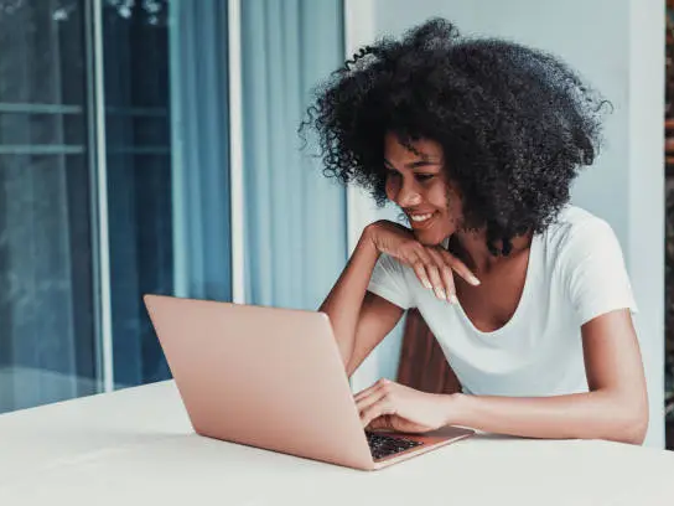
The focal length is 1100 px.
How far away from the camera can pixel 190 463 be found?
1491 mm

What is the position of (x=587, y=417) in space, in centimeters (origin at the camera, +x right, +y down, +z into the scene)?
(37, 24, 161)

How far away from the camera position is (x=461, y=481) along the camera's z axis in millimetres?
1351

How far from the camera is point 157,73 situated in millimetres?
3243

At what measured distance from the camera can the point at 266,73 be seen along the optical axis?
361 cm

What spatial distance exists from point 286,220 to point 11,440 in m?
2.07

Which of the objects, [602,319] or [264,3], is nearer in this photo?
[602,319]

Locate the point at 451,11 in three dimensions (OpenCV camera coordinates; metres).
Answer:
(0.37, -0.79, 3.60)

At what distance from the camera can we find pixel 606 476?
1360 millimetres

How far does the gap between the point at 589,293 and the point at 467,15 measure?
77.1 inches

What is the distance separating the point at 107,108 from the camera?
10.2 feet

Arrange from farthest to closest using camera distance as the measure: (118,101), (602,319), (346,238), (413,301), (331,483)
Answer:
(346,238)
(118,101)
(413,301)
(602,319)
(331,483)

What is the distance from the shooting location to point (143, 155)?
3214mm

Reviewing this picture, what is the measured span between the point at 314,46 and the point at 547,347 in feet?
6.69

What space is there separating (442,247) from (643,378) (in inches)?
19.6

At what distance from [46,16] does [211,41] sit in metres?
0.63

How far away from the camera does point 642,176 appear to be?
3.19m

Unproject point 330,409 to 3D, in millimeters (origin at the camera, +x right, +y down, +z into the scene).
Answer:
(-9, 200, 1404)

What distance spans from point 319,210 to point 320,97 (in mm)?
1594

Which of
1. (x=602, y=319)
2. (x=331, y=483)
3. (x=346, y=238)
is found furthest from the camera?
(x=346, y=238)

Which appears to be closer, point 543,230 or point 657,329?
point 543,230

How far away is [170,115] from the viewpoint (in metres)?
3.30

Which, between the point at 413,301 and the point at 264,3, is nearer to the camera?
the point at 413,301
